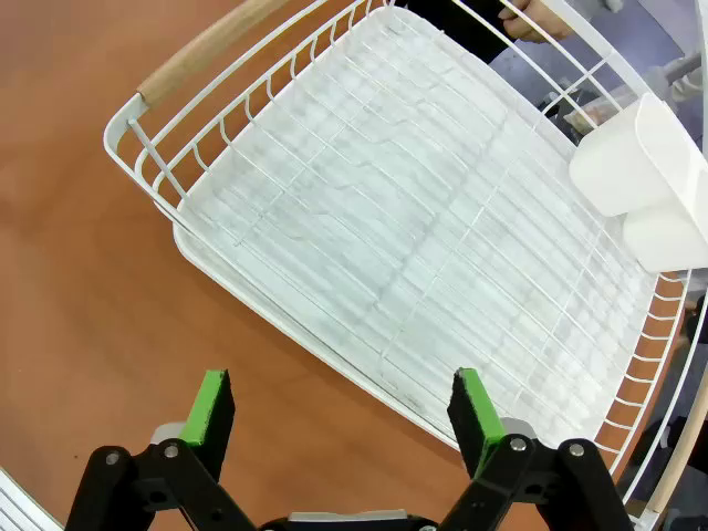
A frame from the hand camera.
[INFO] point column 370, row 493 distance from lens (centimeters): 29.1
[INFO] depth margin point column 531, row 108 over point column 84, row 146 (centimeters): 6.8
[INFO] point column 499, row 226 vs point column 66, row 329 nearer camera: point column 66, row 329
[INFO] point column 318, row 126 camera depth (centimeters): 31.5
